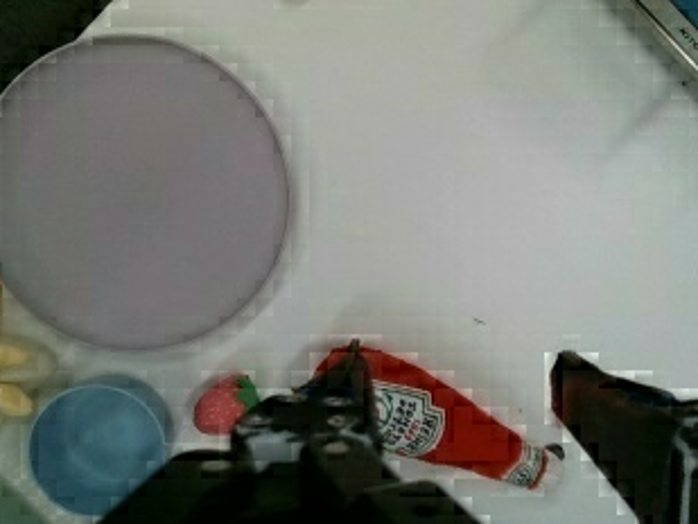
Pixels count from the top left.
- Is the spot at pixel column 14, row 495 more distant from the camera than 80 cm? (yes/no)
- no
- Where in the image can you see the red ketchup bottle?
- column 439, row 425
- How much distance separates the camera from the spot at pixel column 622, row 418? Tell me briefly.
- Somewhere near 15.1 cm.
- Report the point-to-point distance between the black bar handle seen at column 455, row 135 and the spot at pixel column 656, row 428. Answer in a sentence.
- I don't see any black bar handle in this image.
